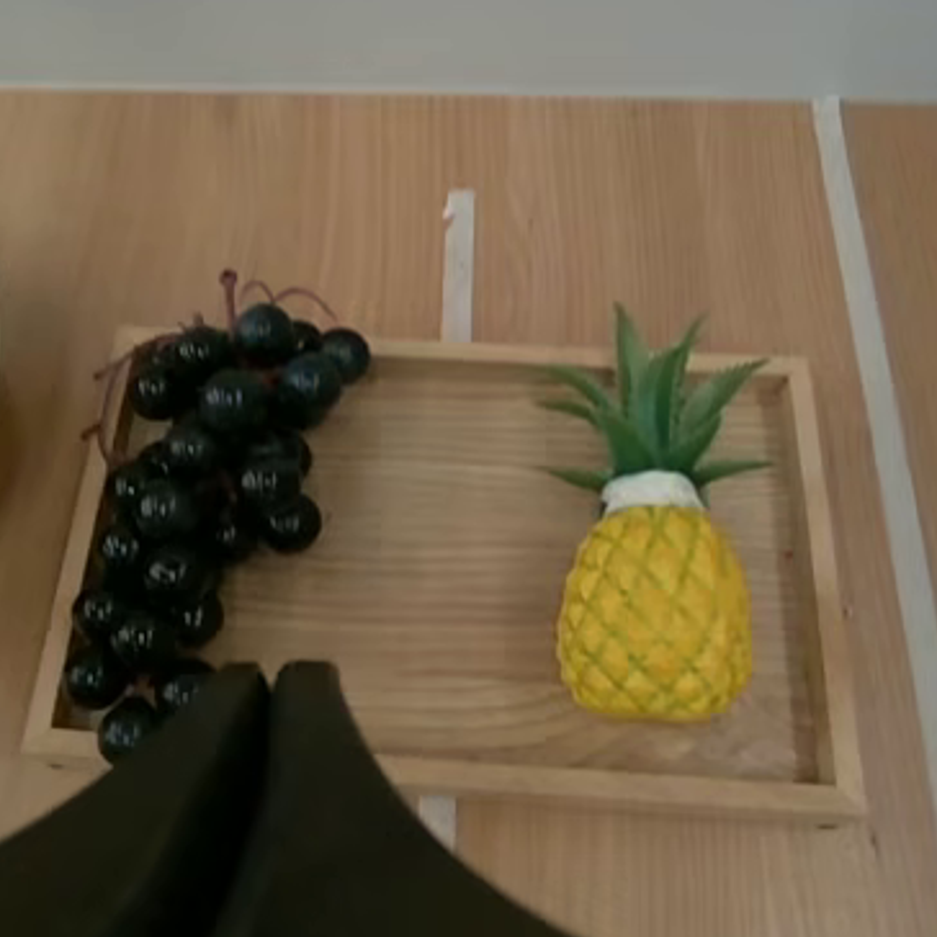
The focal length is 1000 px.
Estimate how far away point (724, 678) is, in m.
0.281
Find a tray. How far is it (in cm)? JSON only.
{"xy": [428, 580], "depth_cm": 35.0}
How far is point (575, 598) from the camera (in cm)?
30.1
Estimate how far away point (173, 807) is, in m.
0.077
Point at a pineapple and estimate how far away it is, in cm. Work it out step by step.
Pixel: (652, 619)
Edges: (650, 350), (659, 718)
Apparent span = √((659 − 650)² + (718 − 350)²) = 368 px
Real span ≈ 11.3 cm
Depth = focal length × real span ÷ apparent span = 1000 × 11.3 ÷ 368 = 30.7 cm
